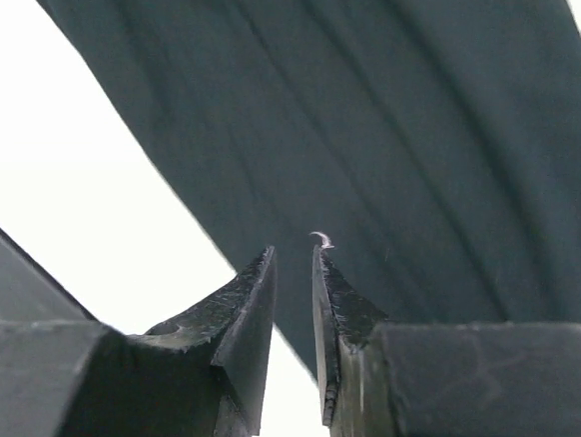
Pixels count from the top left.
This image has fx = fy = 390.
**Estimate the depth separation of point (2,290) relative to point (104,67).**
1.6 inches

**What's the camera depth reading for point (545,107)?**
8.6 inches

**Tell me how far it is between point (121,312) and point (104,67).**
6.2 inches

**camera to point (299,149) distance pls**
9.3 inches

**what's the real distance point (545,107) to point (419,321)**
6.0 inches

